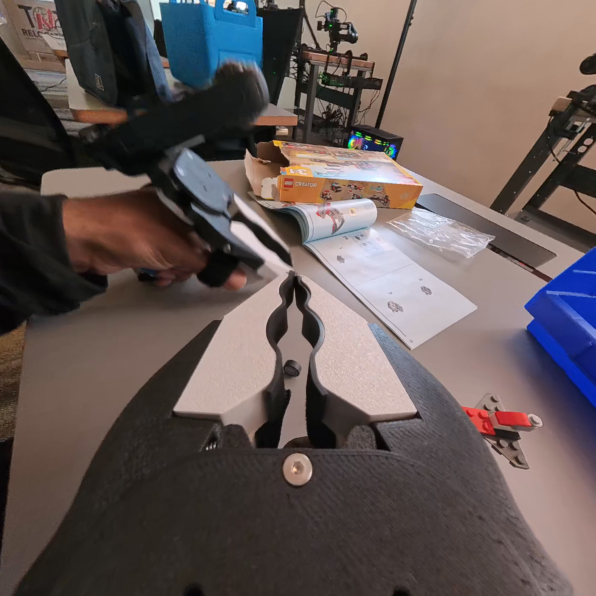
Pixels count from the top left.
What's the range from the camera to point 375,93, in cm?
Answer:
264.3cm
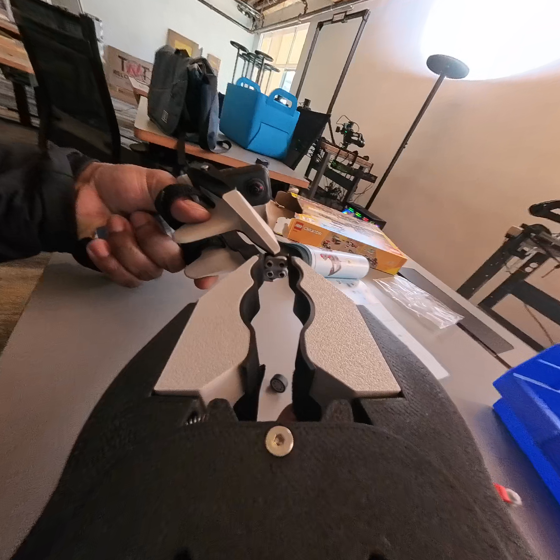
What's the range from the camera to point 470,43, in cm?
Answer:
228.8cm
